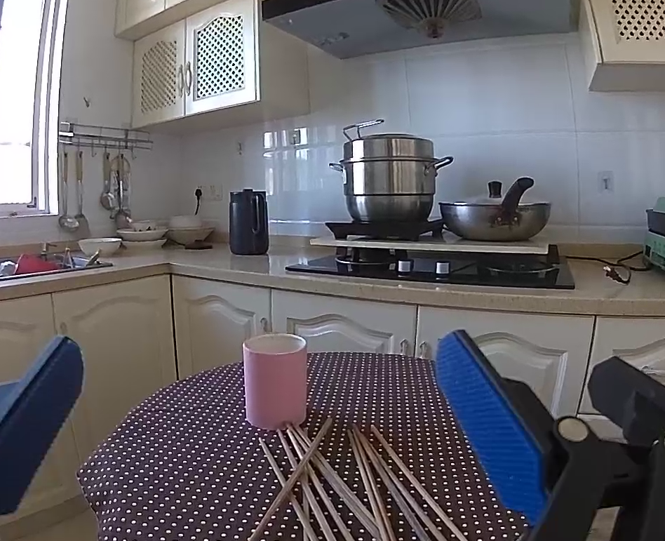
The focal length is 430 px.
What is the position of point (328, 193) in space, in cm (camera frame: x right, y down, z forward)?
(-1.3, -29.9, 166.5)

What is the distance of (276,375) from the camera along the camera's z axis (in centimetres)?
50.9

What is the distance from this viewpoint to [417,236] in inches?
45.27

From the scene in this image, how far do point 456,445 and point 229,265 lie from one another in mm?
948

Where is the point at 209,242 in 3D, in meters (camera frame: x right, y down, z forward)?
(-0.569, -0.126, 1.944)

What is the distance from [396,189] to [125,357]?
3.032ft

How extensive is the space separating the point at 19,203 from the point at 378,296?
1414 mm

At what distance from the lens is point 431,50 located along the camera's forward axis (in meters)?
1.352

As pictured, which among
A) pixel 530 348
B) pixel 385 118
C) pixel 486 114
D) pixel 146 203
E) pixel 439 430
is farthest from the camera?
pixel 146 203

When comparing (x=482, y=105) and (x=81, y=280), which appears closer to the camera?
(x=81, y=280)

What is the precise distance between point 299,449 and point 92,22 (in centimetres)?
187.1

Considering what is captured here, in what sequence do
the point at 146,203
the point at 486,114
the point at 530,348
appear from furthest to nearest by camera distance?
the point at 146,203
the point at 486,114
the point at 530,348

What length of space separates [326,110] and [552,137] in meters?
0.859

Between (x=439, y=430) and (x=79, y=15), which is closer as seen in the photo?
(x=439, y=430)

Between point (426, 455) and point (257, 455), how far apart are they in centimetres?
19.3

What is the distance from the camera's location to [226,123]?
172.2 cm

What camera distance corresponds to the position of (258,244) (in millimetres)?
1485

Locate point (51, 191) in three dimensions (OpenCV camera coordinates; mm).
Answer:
(-1103, -289, 1424)

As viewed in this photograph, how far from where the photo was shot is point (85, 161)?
1518mm

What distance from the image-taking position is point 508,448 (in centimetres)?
7.3

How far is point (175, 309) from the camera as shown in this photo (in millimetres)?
1332

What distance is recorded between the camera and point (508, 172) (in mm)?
1316
